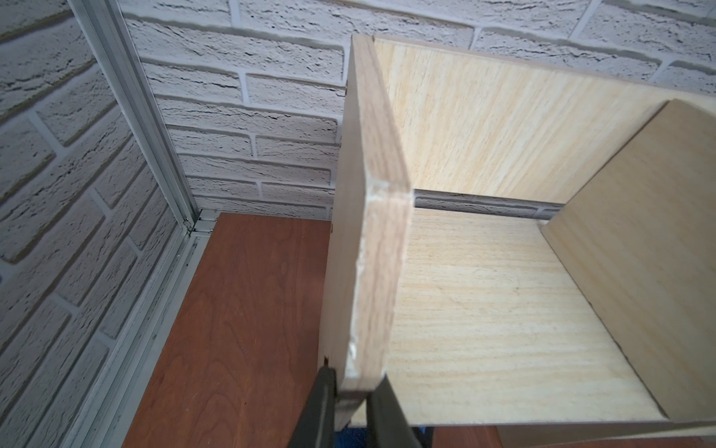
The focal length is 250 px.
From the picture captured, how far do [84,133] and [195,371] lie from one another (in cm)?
31.6

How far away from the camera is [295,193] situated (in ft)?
1.702

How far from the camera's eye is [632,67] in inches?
14.55

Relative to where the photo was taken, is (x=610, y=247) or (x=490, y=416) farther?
(x=610, y=247)

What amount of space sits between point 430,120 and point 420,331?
0.134 m

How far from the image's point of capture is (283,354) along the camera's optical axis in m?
0.368

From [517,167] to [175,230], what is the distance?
581 mm

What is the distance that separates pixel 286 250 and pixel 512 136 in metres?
0.399

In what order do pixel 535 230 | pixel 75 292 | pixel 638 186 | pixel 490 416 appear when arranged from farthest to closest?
pixel 75 292
pixel 535 230
pixel 638 186
pixel 490 416

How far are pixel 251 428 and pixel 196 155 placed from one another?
41.9cm

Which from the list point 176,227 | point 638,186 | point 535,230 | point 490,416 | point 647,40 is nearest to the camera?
point 490,416

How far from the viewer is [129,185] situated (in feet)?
1.261

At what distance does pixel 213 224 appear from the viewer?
52.3 centimetres

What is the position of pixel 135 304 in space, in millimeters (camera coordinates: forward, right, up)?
(415, -363, -120)

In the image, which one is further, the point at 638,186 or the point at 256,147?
the point at 256,147

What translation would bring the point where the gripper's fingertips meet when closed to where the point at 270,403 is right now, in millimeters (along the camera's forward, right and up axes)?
(234, -110, -167)

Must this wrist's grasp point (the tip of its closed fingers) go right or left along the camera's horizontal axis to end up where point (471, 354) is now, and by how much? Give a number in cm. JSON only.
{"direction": "right", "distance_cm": 7.3}

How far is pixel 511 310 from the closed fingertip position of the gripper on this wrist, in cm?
14.3

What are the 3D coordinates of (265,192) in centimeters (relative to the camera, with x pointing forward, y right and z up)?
(51.7, -18.3, 6.6)

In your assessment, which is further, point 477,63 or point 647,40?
point 647,40

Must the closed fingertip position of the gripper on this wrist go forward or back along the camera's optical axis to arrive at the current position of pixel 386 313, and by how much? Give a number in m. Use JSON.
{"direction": "back", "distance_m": 0.031}

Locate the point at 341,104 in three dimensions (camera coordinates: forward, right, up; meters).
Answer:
(0.399, -0.020, 0.183)

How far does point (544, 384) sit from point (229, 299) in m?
0.411

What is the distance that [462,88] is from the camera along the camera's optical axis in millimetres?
161

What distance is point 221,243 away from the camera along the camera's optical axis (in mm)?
470

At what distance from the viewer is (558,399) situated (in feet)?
0.470

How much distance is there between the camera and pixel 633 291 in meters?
0.166
